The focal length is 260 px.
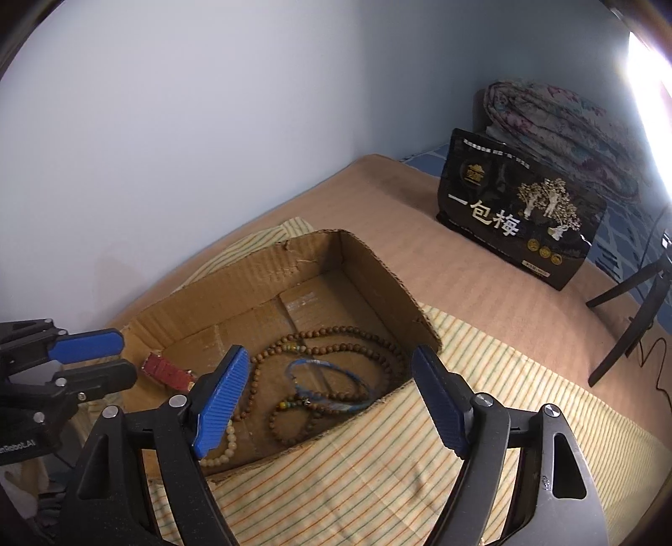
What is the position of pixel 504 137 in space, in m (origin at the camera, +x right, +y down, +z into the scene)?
(0.647, -0.528, 0.695)

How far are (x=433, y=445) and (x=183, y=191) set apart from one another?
0.419 metres

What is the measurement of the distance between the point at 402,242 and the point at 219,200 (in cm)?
27.7

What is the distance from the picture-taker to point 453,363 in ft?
0.720

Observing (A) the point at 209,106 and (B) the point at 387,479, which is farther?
(A) the point at 209,106

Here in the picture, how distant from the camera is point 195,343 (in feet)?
0.813

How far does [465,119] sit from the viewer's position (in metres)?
0.706

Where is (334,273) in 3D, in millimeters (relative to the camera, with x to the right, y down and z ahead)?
(4, -7, 295)

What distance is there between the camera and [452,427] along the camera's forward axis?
0.216 feet

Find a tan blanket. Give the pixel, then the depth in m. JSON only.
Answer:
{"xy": [462, 294], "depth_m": 0.276}

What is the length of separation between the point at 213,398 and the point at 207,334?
203 millimetres

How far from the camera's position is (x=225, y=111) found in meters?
0.284

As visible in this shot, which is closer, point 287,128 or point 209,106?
point 209,106

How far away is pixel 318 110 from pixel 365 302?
33.9 centimetres

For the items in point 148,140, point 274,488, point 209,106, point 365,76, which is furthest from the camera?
point 365,76

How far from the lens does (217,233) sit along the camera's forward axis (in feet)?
1.261

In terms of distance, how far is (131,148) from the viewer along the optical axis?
8.77 inches

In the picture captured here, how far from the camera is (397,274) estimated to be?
305mm
